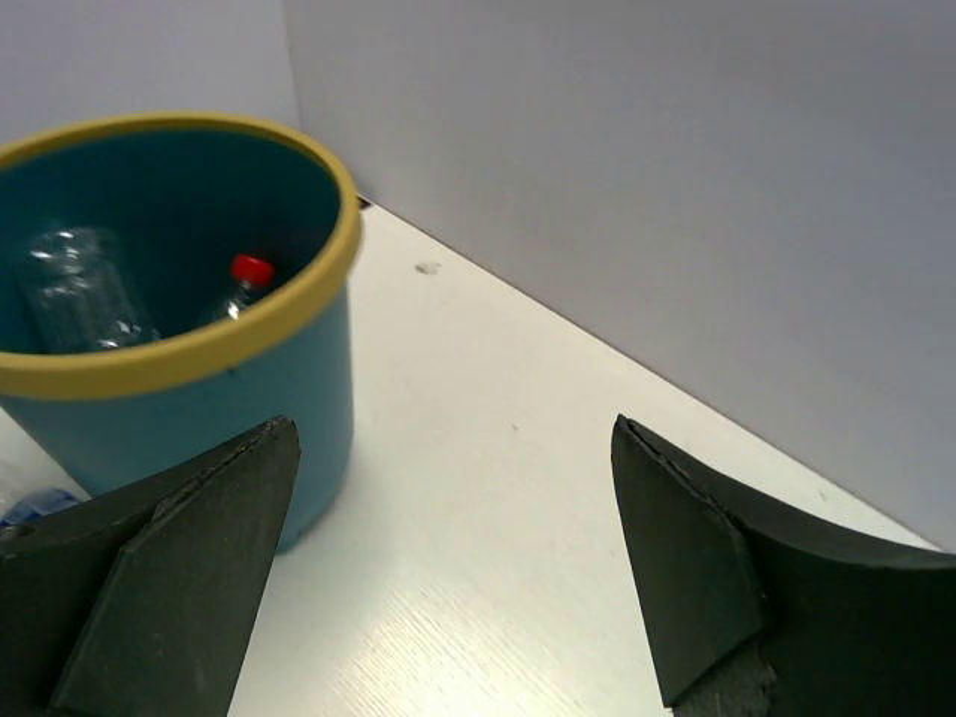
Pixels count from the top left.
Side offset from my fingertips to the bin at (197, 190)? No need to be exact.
left by 210 mm
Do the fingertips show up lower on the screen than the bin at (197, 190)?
yes
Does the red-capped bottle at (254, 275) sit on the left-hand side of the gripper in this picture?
yes
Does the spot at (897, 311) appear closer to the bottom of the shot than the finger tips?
no
